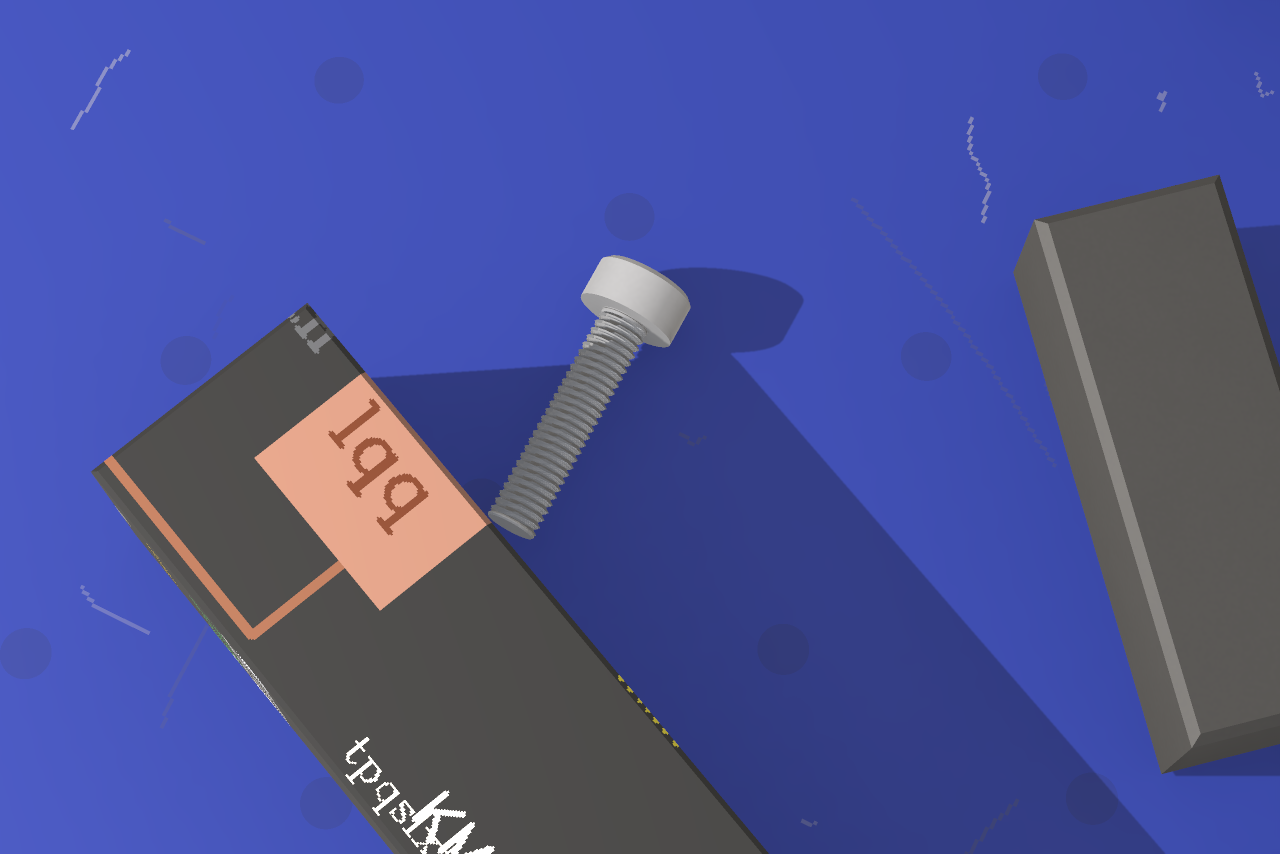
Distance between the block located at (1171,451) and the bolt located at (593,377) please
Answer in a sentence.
The 3D distance between the block located at (1171,451) and the bolt located at (593,377) comes to 85 millimetres.

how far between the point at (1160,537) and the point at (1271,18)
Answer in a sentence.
The distance separating the point at (1160,537) and the point at (1271,18) is roughly 97 millimetres.

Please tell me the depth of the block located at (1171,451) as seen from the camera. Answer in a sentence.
The scene depth at the block located at (1171,451) is 451 millimetres.

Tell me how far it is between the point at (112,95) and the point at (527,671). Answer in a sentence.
The distance separating the point at (112,95) and the point at (527,671) is roughly 125 millimetres.

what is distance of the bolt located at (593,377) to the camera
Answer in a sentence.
The distance between the lens and the bolt located at (593,377) is 472 millimetres.

